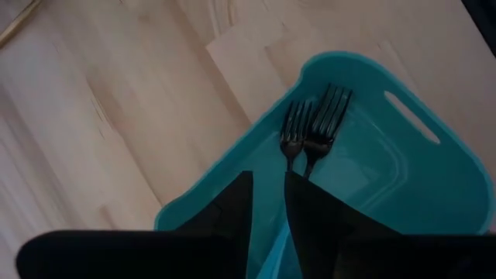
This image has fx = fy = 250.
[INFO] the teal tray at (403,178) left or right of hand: right
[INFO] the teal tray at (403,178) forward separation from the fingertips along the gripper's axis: 97 mm
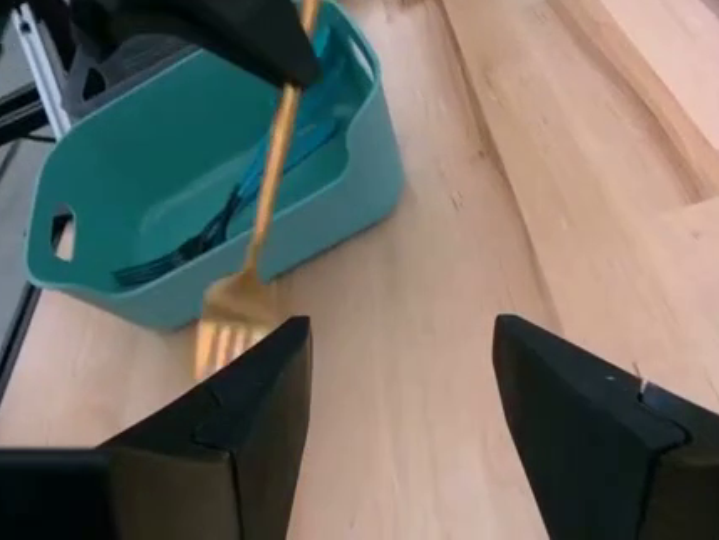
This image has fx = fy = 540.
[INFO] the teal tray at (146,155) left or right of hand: left
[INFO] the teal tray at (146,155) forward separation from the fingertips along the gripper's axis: 265 mm
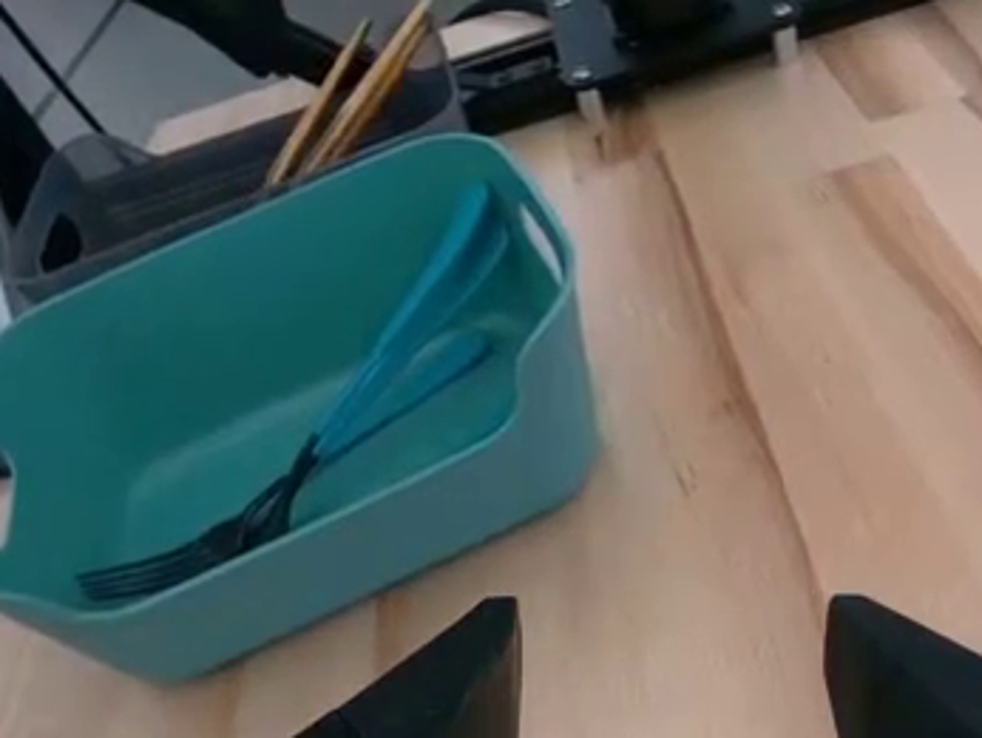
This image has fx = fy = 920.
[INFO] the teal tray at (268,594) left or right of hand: left
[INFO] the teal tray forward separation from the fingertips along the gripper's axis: 147 mm
